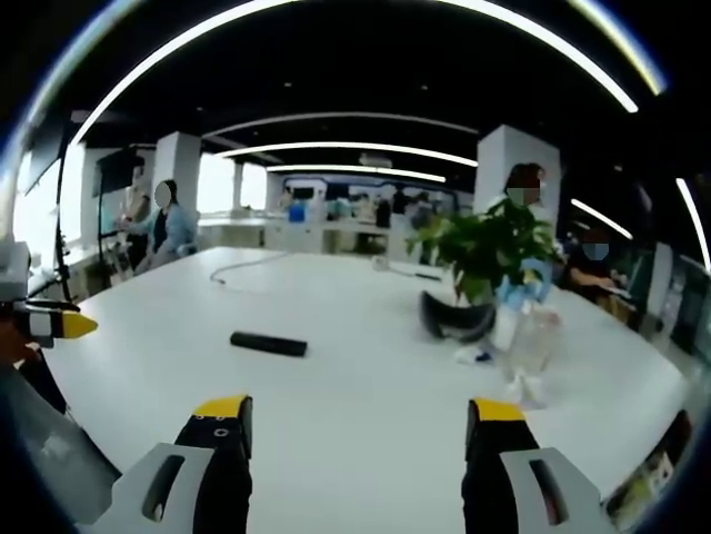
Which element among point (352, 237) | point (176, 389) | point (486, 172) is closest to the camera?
point (176, 389)

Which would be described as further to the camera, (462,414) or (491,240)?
(491,240)

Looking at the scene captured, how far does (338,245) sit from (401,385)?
11.544 feet

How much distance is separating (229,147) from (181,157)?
1266 mm

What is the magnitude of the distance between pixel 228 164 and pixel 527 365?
222.28 inches

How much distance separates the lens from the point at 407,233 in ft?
9.148

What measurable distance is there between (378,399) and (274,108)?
413.2 centimetres

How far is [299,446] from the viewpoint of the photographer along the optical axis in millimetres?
218

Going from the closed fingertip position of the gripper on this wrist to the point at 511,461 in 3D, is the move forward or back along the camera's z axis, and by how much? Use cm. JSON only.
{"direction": "back", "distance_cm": 7.7}

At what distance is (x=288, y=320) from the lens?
50.0cm

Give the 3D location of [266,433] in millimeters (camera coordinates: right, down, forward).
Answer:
(-110, 174, 227)

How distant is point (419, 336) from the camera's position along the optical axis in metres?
0.483

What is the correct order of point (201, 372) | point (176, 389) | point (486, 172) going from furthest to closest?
point (486, 172) → point (201, 372) → point (176, 389)

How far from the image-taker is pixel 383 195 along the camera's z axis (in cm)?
432.2

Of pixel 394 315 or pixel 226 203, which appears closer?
pixel 394 315

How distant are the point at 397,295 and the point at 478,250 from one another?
306 mm

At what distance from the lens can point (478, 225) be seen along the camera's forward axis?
47.5 centimetres

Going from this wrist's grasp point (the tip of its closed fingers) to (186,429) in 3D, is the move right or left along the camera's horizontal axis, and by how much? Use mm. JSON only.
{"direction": "left", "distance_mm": 79}

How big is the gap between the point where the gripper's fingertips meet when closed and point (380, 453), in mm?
162

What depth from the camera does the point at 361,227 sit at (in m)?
2.952

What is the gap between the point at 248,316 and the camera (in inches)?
19.53

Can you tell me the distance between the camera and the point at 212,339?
0.389 m

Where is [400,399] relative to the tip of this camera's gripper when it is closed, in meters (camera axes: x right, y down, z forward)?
(0.050, 0.105, 0.179)

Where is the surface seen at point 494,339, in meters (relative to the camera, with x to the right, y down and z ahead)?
(0.283, 0.107, 0.420)

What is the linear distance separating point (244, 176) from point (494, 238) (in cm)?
545.5

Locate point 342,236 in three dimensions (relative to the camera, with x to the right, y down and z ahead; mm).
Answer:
(-262, -890, 4010)

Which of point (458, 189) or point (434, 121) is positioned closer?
point (434, 121)
